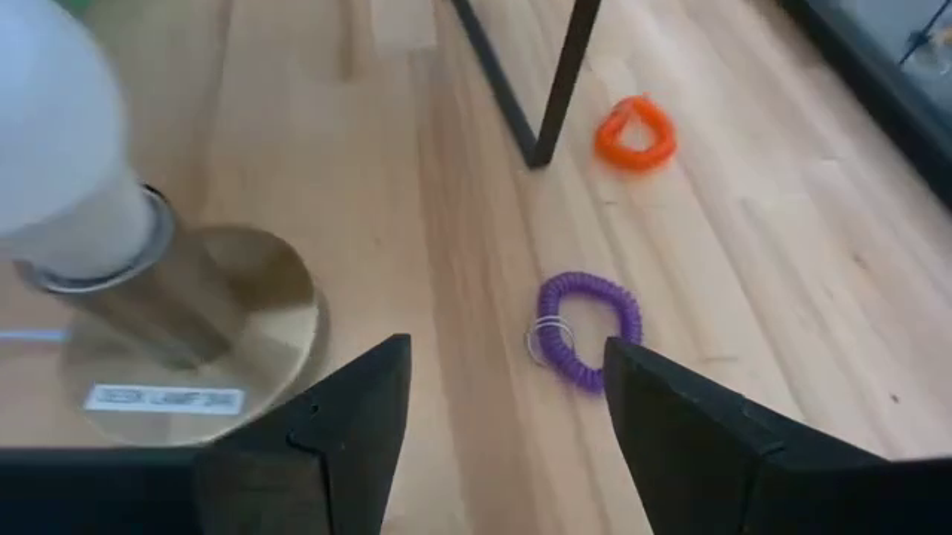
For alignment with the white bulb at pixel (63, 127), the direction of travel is left.
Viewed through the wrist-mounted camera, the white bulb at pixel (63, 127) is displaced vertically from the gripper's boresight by 4.9 cm up.
